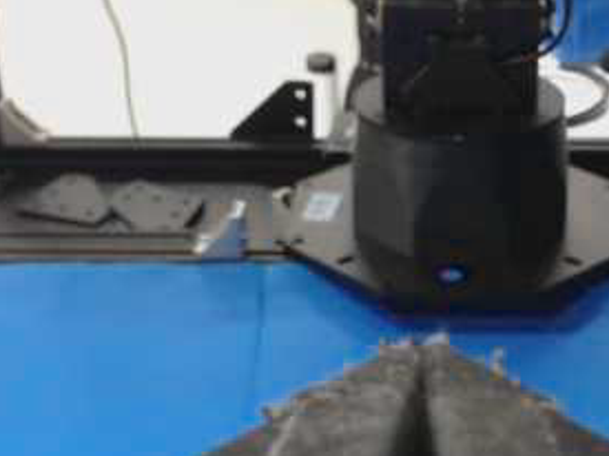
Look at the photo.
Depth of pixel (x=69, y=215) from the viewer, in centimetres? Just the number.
94.0
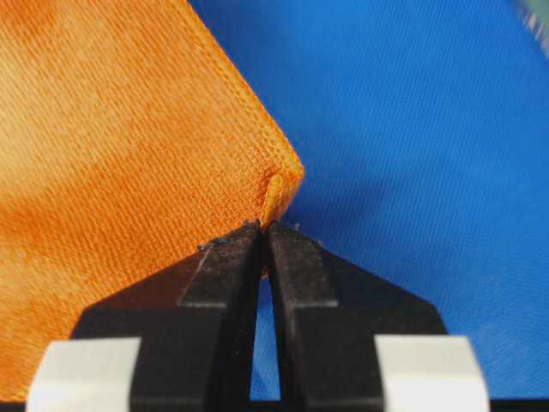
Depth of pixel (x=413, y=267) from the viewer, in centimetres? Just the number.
19.2
